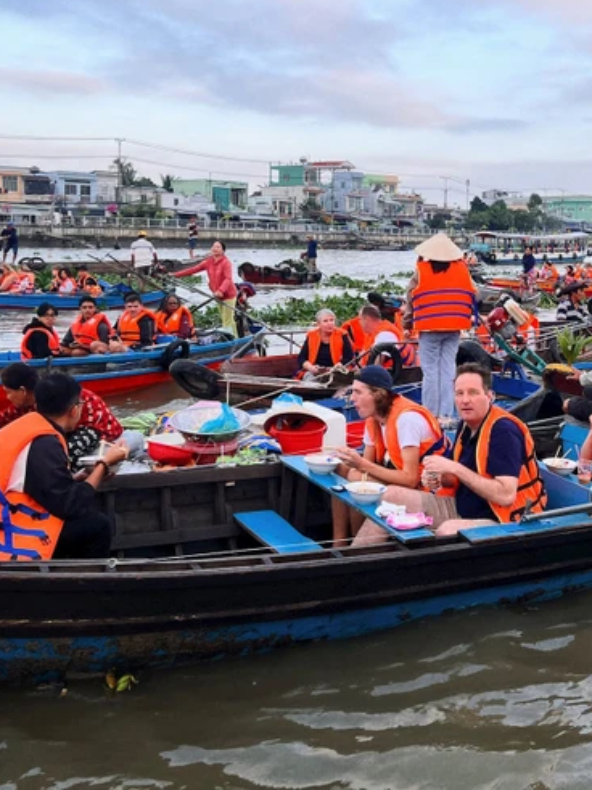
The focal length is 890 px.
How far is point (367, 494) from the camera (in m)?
6.031
